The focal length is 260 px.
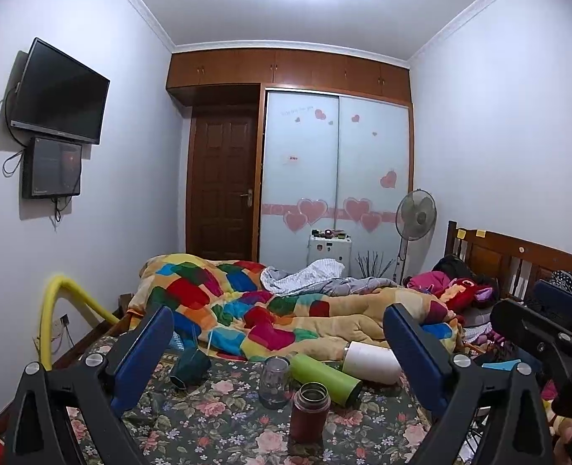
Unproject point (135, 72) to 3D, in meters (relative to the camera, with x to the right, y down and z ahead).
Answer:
(-1.223, -1.315, 1.534)

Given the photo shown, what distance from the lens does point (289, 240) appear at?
2458mm

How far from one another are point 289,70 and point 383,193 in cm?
153.6

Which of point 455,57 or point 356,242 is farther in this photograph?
point 356,242

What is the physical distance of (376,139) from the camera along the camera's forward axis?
2328 mm

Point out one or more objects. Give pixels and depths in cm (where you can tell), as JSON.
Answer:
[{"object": "dark teal cup", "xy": [189, 369], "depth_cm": 46.0}, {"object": "wooden headboard", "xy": [529, 256]}, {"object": "floral bedsheet", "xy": [214, 436], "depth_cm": 34.1}, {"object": "dark red flask", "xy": [310, 411], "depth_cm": 31.8}, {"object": "green bottle", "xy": [326, 378], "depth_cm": 45.8}, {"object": "patchwork quilt", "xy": [261, 310], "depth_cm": 94.4}]

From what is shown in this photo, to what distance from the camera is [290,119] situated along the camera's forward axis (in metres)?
2.303

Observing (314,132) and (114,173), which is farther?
(314,132)

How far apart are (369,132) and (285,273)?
5.755ft

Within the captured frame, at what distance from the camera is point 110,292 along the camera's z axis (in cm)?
152.4

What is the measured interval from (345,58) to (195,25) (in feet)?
5.029

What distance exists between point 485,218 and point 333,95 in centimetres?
178.5

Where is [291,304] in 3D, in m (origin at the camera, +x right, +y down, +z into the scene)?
(0.025, 0.302, 1.051)

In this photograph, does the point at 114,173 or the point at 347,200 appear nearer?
the point at 114,173

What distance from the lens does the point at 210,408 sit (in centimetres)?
41.2

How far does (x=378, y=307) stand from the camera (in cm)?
90.2

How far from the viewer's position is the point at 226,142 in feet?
9.505

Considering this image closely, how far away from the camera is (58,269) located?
98.9 centimetres
